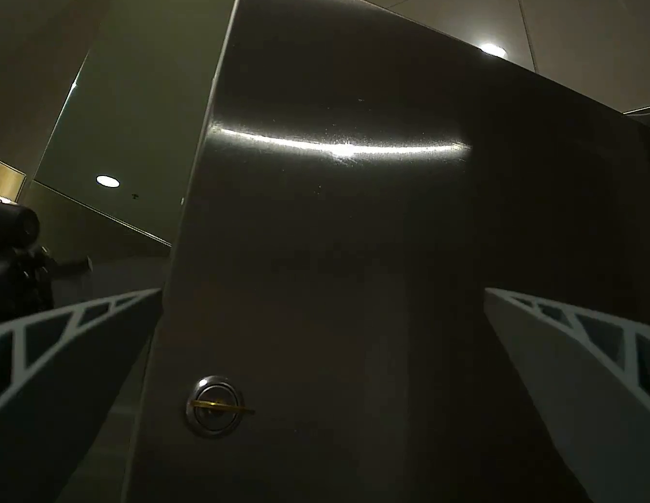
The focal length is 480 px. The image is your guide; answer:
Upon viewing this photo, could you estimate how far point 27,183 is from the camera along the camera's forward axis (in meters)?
1.12

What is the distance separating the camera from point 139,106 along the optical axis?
91.5 cm

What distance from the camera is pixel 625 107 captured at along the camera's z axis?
0.43 metres

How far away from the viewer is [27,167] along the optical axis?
1244mm

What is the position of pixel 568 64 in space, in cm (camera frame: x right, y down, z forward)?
(26.8, -19.7, 47.3)

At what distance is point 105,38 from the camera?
118.6 centimetres

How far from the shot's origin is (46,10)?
5.511 ft

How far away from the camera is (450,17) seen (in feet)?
1.93

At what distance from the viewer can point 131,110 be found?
0.93 metres

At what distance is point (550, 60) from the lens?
0.49 m

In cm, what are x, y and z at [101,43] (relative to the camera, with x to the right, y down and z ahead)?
(-61.6, -55.3, 118.3)
